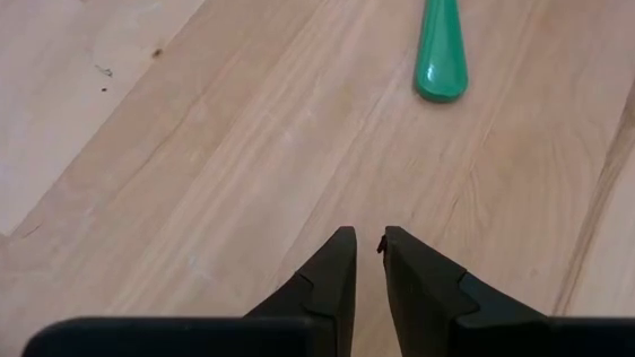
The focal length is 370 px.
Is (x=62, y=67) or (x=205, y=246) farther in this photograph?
(x=62, y=67)

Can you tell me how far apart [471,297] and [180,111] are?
0.14m

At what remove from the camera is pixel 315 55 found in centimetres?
16.5

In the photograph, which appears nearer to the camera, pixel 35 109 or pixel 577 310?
pixel 577 310

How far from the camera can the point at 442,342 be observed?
2.50 inches

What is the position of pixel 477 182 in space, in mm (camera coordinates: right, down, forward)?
(64, 2, 144)

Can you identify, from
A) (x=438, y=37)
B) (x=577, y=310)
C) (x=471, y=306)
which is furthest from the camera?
(x=438, y=37)

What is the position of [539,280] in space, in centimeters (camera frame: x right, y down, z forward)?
(8.3, 3.8, 13.1)

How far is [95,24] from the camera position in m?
0.17

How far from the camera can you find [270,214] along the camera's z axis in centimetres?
14.2

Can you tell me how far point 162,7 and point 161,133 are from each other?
0.215 ft

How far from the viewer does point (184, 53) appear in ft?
0.55

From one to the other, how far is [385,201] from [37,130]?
14.6 cm

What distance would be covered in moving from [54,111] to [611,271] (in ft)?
0.76

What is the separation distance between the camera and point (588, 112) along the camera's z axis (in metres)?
0.15

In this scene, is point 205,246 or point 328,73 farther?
point 328,73

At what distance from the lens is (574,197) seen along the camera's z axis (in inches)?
5.53

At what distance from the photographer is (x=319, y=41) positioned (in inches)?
6.57

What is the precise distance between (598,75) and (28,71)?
253 mm

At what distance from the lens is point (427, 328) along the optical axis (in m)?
0.07

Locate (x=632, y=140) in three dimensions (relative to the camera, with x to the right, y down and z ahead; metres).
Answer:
(0.134, -0.016, 0.147)

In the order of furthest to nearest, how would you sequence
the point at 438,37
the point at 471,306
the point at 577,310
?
the point at 438,37 → the point at 577,310 → the point at 471,306
